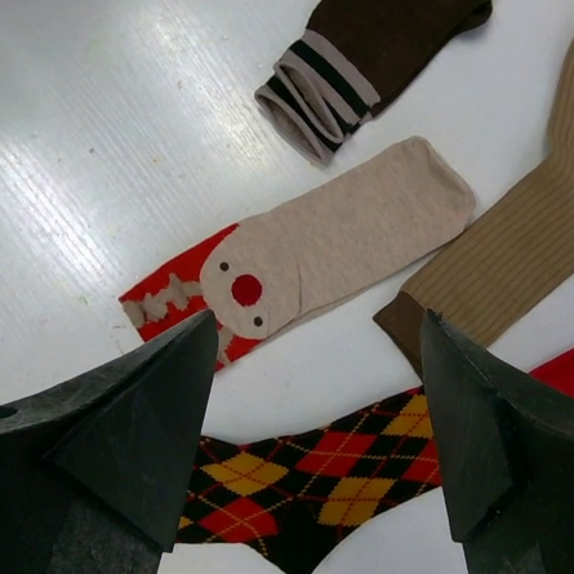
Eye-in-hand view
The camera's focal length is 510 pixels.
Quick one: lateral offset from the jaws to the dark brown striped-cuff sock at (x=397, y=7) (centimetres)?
right by 4.7 centimetres
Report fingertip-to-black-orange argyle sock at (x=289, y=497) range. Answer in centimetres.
roughly 25.4 centimetres
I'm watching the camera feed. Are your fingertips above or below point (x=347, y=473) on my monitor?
above
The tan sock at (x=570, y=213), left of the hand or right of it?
right
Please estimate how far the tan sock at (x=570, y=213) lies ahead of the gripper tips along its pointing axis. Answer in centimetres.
roughly 18.6 centimetres
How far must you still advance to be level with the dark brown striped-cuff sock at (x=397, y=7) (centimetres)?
roughly 28.5 centimetres
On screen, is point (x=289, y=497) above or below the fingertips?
below
